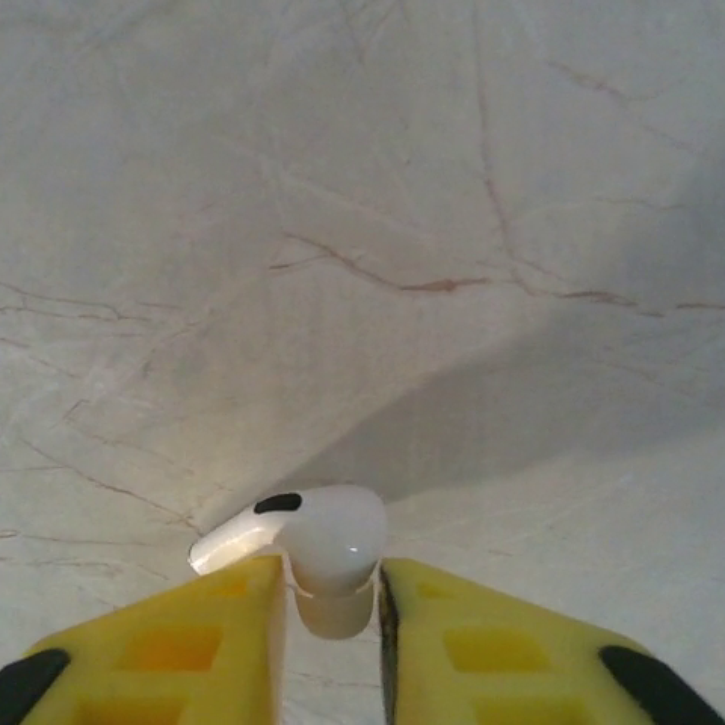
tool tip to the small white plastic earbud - 10 mm
